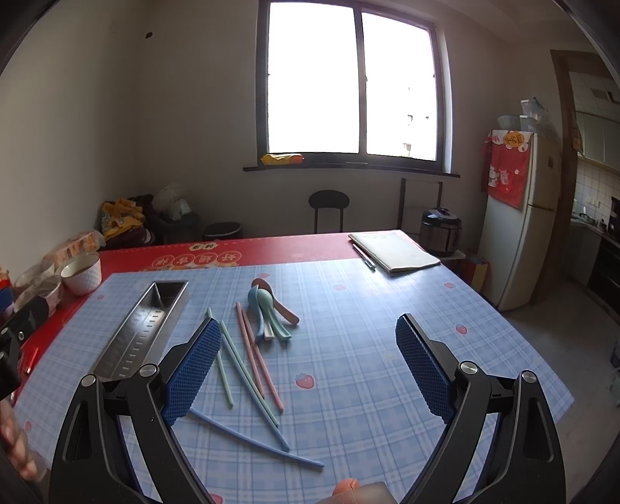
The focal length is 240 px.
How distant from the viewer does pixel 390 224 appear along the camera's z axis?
5.325ft

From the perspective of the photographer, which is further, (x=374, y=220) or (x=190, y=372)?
(x=374, y=220)

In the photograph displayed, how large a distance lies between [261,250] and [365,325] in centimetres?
41.6

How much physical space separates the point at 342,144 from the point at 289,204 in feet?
1.881

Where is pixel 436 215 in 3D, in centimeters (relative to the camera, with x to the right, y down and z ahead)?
(79.5, -25.6, 129.2)

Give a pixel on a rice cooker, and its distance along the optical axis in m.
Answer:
(440, 229), 1.267 m

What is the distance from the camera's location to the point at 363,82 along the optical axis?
1.314m

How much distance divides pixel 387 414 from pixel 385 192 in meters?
1.507

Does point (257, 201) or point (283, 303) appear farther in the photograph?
point (257, 201)

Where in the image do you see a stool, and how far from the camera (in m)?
[329,199], 1.418 m

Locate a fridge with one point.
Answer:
(519, 216)

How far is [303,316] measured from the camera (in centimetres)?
42.7

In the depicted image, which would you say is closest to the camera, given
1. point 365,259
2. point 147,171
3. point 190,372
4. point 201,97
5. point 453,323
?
point 190,372

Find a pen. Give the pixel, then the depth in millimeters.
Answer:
(364, 256), 635 millimeters

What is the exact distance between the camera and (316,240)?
77.5 centimetres

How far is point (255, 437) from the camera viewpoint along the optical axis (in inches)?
8.49

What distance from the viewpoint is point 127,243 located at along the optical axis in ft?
2.780

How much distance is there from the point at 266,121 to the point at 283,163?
1.092 ft

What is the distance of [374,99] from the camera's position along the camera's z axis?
1391 mm

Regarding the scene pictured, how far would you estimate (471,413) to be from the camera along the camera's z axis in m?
0.045

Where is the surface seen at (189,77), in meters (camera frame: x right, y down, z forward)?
(-0.740, -1.143, 1.063)
